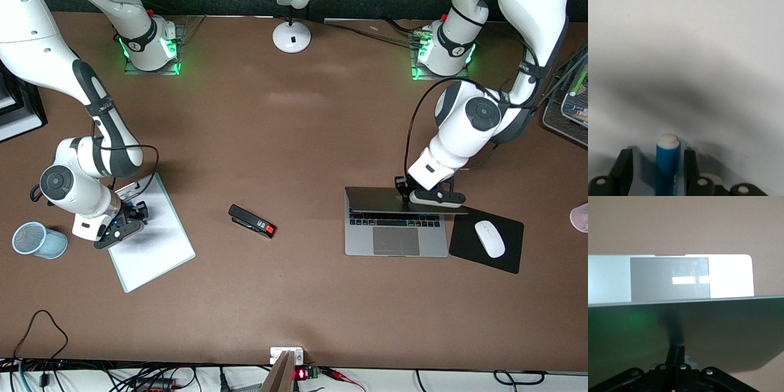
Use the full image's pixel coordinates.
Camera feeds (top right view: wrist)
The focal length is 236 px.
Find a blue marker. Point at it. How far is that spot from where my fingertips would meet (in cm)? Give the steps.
Where the fingertips would meet: at (659, 164), depth ~ 16.4 cm
Blue marker: at (666, 181), depth ~ 15.8 cm
Ahead = object depth - fingertip depth = 15.8 - 16.4 = -0.6 cm
Right of the fingertips ~ 0.5 cm
Down from the fingertips ~ 0.9 cm
Total distance = sqrt(ahead**2 + right**2 + down**2) = sqrt((-0.6)**2 + 0.5**2 + 0.9**2) = 1.2 cm
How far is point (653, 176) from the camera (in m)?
0.17
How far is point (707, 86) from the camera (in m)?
0.16
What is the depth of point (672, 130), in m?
0.17
